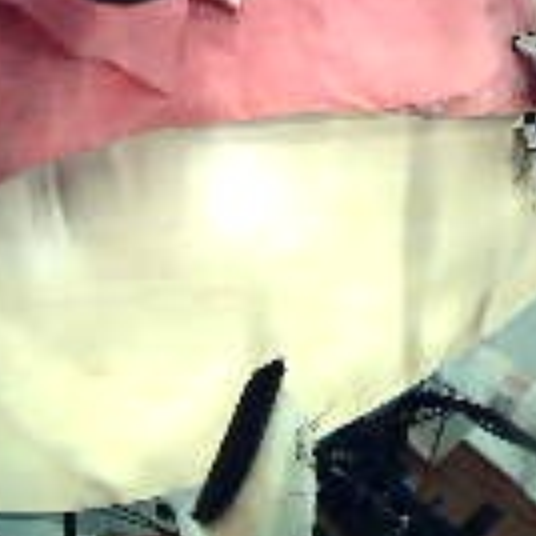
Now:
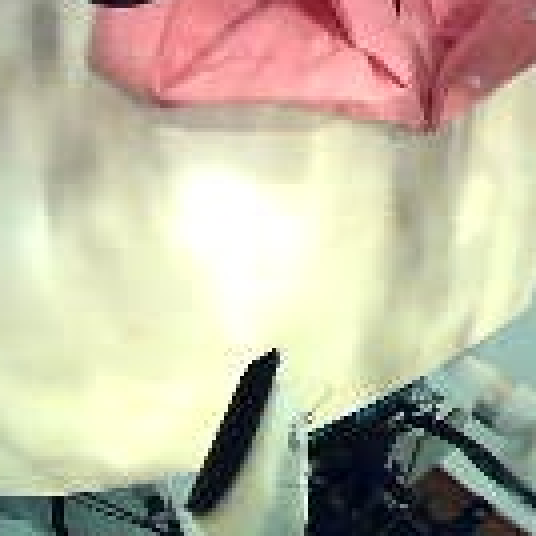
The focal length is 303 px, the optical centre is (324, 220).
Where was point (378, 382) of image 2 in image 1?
[388, 383]
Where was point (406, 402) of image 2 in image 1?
[420, 394]
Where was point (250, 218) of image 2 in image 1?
[211, 246]
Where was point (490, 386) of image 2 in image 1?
[506, 377]
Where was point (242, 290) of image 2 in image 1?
[215, 319]
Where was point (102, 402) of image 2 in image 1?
[95, 429]
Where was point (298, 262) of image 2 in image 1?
[275, 284]
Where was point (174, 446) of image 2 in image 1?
[172, 462]
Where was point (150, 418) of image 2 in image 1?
[143, 440]
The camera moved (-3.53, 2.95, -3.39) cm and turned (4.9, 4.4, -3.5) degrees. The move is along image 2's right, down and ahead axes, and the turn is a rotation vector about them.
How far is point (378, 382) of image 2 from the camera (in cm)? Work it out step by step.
Same point in image 1: (388, 383)
Lens distortion: too large to triangulate
Estimated depth ~ 36.5 cm
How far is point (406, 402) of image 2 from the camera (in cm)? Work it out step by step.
Same point in image 1: (420, 394)
Lens distortion: too large to triangulate
Estimated depth ~ 51.8 cm
